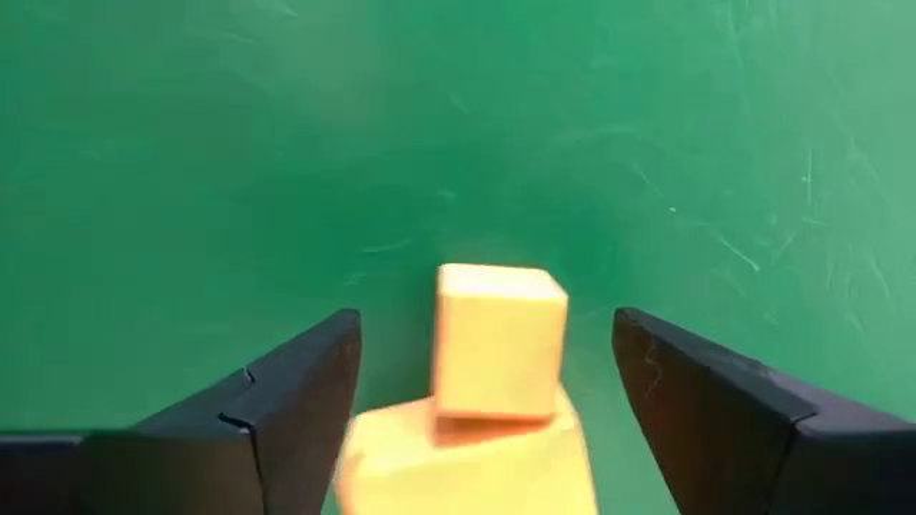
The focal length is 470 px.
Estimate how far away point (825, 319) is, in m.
0.138
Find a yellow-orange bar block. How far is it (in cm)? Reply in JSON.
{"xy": [501, 302], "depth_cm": 11.1}
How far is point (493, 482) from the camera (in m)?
0.118
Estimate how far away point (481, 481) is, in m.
0.118
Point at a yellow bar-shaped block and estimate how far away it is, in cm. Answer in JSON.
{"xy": [520, 472], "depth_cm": 11.8}
